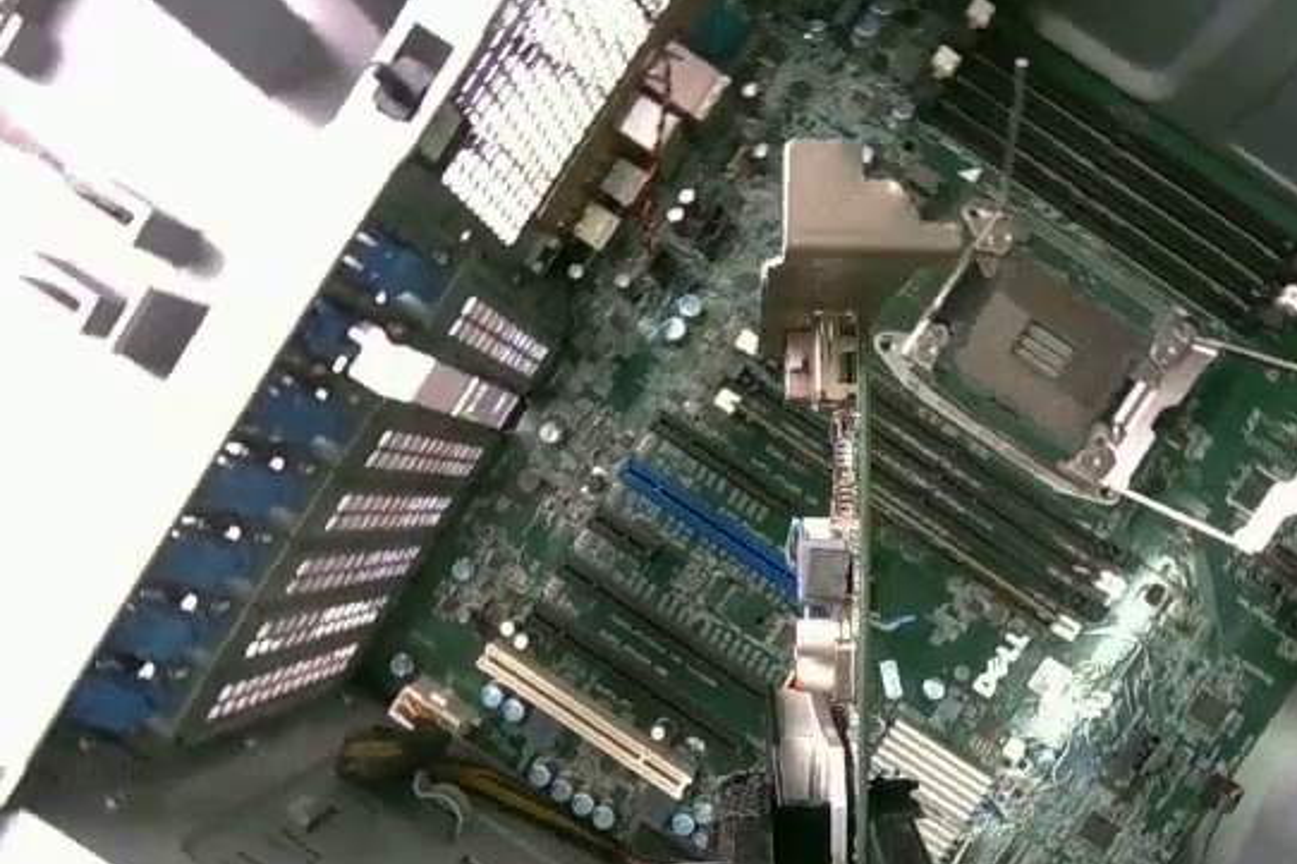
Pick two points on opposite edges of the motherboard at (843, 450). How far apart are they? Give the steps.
Actual size ≈ 31.9 cm
Opposite edges: (601, 831), (1084, 72)
Apparent size = sqrt((1084 - 601)^2 + (831 - 72)^2) = 900 px
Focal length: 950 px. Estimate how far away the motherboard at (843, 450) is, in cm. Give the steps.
Depth = focal length * actual size / apparent size = 950 * 31.9 / 900 = 33.7 cm
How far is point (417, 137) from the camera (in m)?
0.189
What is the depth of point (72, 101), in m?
0.356
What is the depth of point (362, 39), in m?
0.353
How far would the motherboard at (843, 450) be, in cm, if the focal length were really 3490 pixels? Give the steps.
Depth = focal length * actual size / apparent size = 3490 * 31.9 / 900 = 123.7 cm
